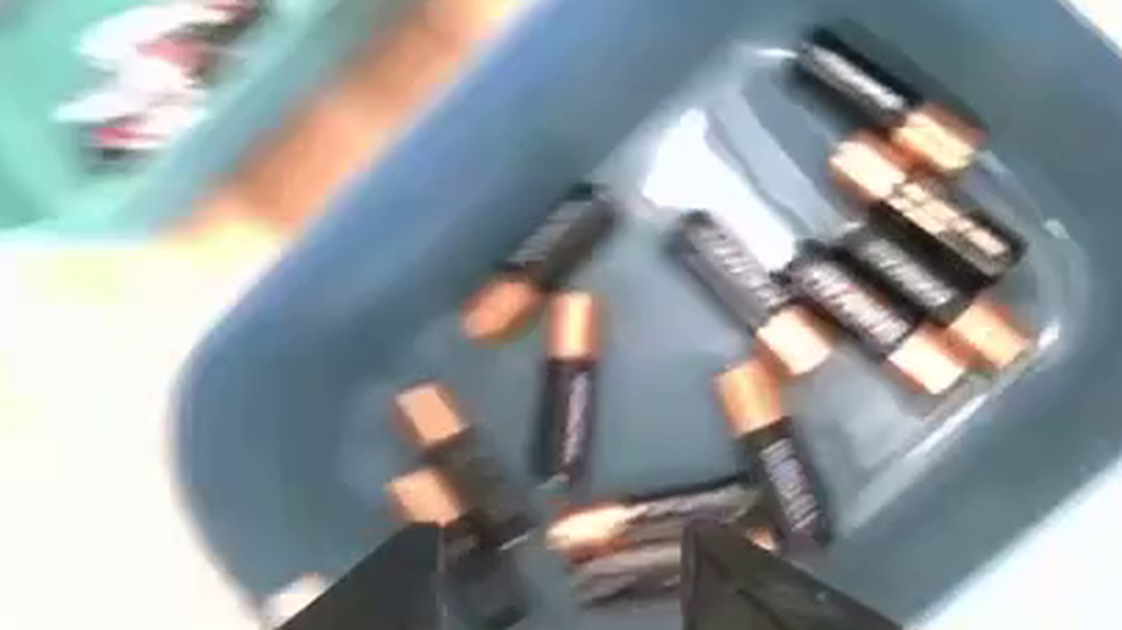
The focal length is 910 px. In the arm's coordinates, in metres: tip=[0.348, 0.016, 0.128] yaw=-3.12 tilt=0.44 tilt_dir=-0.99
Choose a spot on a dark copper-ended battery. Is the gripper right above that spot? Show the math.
Dark copper-ended battery: pixel (937, 137)
Going straight down, the gripper lands at: (631, 493)
Gap right in the picture ≈ 0.070 m
Gap up in the picture ≈ 0.085 m
Picture right, in the arm's axes = (cos(yaw), sin(yaw)) = (cos(-3.12), sin(-3.12)) = (-1.000, -0.022)
Picture up, in the arm's axes = (-sin(yaw), cos(yaw)) = (0.022, -1.000)
Move = gap right · picture right + gap up · picture up = 0.070 · (-1.000, -0.022) + 0.085 · (0.022, -1.000) = (-0.068, -0.087) m
New position = tip + move = (0.348, 0.016) + (-0.068, -0.087) = (0.280, -0.071) m
Distance to move = √((-0.068)² + (-0.087)²) = 0.110 m
Lined up (within 0.02 m)? 0.110 ≥ 0.02, so no
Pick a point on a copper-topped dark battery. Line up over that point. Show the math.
Copper-topped dark battery: pixel (579, 226)
Going straight down, the gripper lands at: (631, 493)
Gap right in the picture ≈ -0.013 m
Gap up in the picture ≈ 0.067 m
Picture right, in the arm's axes = (cos(yaw), sin(yaw)) = (cos(-3.12), sin(-3.12)) = (-1.000, -0.022)
Picture up, in the arm's axes = (-sin(yaw), cos(yaw)) = (0.022, -1.000)
Move = gap right · picture right + gap up · picture up = -0.013 · (-1.000, -0.022) + 0.067 · (0.022, -1.000) = (0.014, -0.067) m
New position = tip + move = (0.348, 0.016) + (0.014, -0.067) = (0.362, -0.051) m
Distance to move = √(0.014² + (-0.067)²) = 0.068 m
Lined up before the move (within 0.02 m)? 0.068 ≥ 0.02, so no
